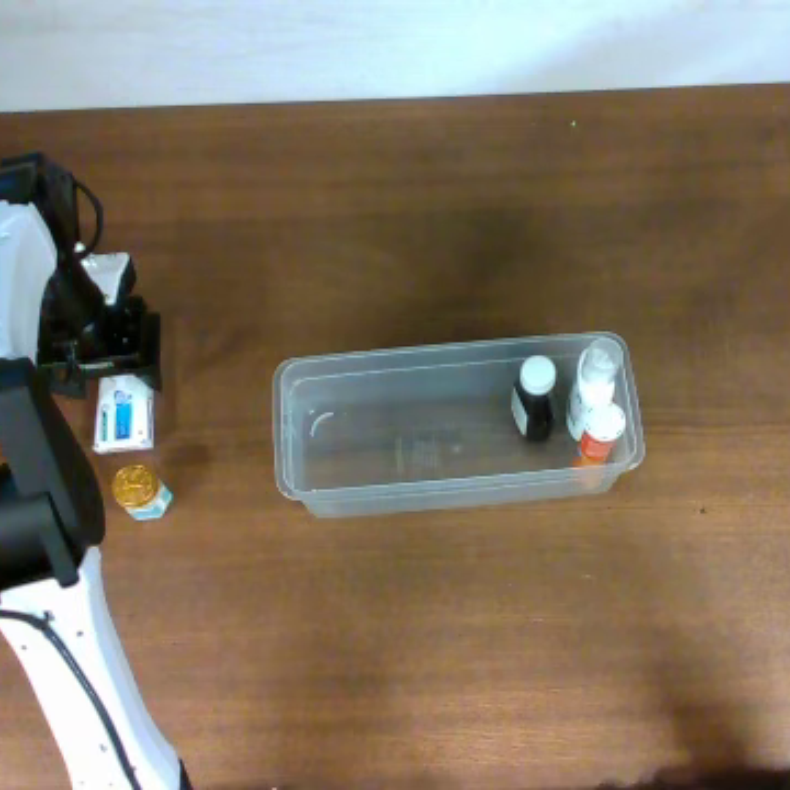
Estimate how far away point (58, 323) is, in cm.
81.6
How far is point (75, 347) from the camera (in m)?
0.837
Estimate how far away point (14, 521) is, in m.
0.577
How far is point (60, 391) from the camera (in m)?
0.890
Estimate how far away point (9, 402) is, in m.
0.554
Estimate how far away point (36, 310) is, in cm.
66.4
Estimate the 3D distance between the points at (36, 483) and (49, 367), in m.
0.307
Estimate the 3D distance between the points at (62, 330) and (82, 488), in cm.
25.9
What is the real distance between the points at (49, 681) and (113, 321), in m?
0.342
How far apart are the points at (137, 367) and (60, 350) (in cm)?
6.4
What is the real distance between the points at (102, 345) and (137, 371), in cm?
3.7
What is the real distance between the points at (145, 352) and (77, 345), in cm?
5.7
